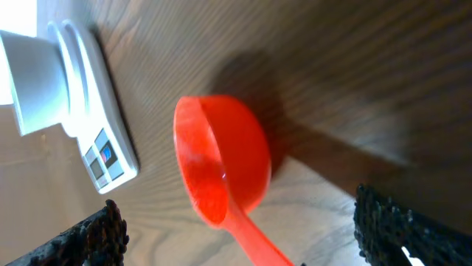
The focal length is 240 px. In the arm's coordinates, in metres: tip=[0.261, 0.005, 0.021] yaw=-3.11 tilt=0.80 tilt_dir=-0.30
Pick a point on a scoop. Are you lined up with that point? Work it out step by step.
Scoop: pixel (222, 148)
Going straight down, the gripper lands at: (289, 189)
Error right in the picture ≈ -0.012 m
Error up in the picture ≈ 0.026 m
Picture right, in the arm's axes = (cos(yaw), sin(yaw)) = (cos(-3.11), sin(-3.11)) = (-1.000, -0.032)
Picture up, in the arm's axes = (-sin(yaw), cos(yaw)) = (0.032, -1.000)
Move = error right × picture right + error up × picture up = -0.012 × (-1.000, -0.032) + 0.026 × (0.032, -1.000) = (0.013, -0.026) m
New position = tip + move = (0.261, 0.005) + (0.013, -0.026) = (0.274, -0.021) m
Length of the move = √(0.013² + (-0.026)²) = 0.029 m
Lined up (within 0.02 m)? 0.029 ≥ 0.02, so no
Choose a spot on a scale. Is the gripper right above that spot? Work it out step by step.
Scale: pixel (74, 100)
Going straight down, the gripper lands at: (289, 189)
Error right in the picture ≈ -0.260 m
Error up in the picture ≈ 0.033 m
Picture right, in the arm's axes = (cos(yaw), sin(yaw)) = (cos(-3.11), sin(-3.11)) = (-1.000, -0.032)
Picture up, in the arm's axes = (-sin(yaw), cos(yaw)) = (0.032, -1.000)
Move = error right × picture right + error up × picture up = -0.260 × (-1.000, -0.032) + 0.033 × (0.032, -1.000) = (0.261, -0.025) m
New position = tip + move = (0.261, 0.005) + (0.261, -0.025) = (0.522, -0.020) m
Length of the move = √(0.261² + (-0.025)²) = 0.262 m
Lined up (within 0.02 m)? 0.262 ≥ 0.02, so no
